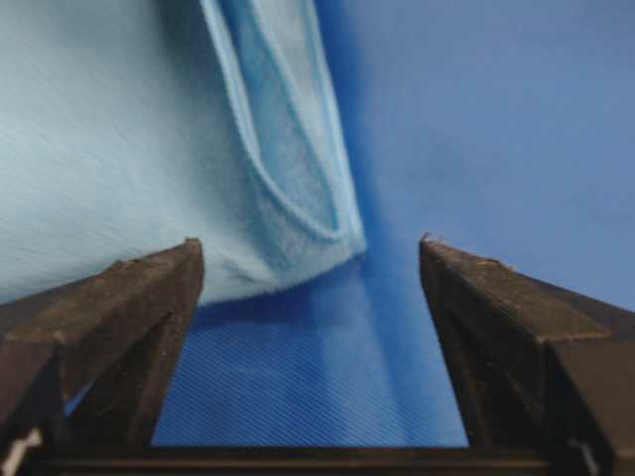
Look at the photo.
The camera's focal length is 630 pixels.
1. What's the depth to the towel @ (130, 139)?
~22.7 centimetres.
2. What depth would a depth sensor at the camera report for the spot at (88, 339)?
~9.9 centimetres.
3. Quick one: depth of the spot at (408, 282)?
~21.5 centimetres.
4. Depth to the spot at (392, 122), please.
~22.8 centimetres.
5. quick check: the spot at (561, 313) or the spot at (318, 315) closer to cam?
The spot at (561, 313).
6. camera to the spot at (92, 116) distance pls
~22.8 centimetres.
7. The spot at (88, 339) is how far from the towel @ (130, 139)?
~14.1 centimetres.
